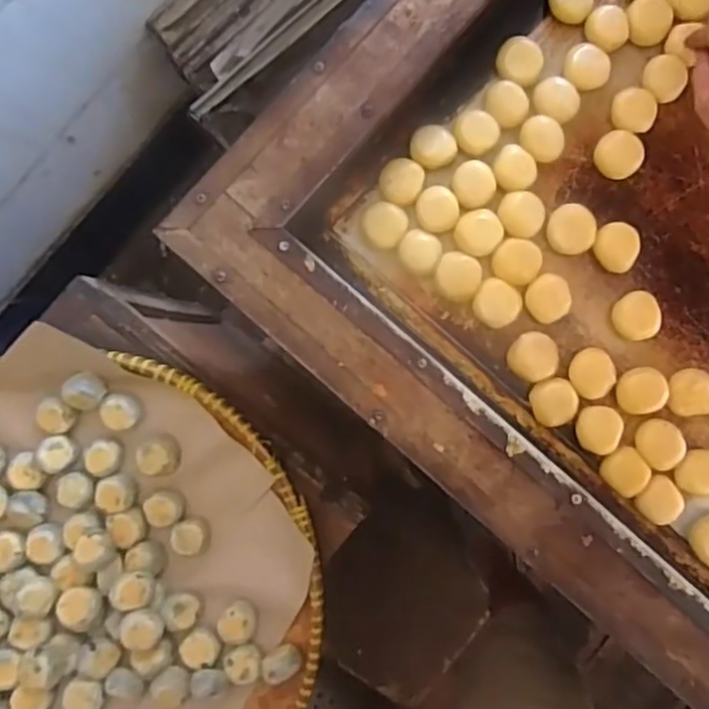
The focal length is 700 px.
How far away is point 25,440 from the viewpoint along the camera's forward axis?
789 millimetres

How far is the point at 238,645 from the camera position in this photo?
753 mm

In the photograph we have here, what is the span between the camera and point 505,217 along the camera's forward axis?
21.87 inches

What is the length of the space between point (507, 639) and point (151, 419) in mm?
463

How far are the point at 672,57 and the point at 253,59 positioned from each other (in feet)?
1.931

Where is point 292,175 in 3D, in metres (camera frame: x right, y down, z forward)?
(-0.040, -0.134, 0.515)

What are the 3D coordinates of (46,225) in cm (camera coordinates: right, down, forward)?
(-47.1, -21.3, 117.2)

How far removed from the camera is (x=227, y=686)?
2.487 feet

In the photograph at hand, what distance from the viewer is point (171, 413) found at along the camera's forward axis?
2.604 ft

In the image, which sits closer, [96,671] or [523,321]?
[523,321]

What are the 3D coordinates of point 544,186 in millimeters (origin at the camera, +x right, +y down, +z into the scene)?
(165, -145, 570)

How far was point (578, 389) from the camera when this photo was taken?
559 millimetres

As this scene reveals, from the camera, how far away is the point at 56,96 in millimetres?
950

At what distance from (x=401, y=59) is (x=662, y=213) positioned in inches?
10.05

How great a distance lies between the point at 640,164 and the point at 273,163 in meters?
0.300

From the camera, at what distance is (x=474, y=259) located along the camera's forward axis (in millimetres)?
562

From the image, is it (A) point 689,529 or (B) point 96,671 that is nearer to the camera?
(A) point 689,529

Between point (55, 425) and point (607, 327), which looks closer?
point (607, 327)

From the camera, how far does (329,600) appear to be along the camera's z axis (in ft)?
4.332

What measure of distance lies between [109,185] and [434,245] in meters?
0.824

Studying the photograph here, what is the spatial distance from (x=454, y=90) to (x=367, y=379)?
26.2cm
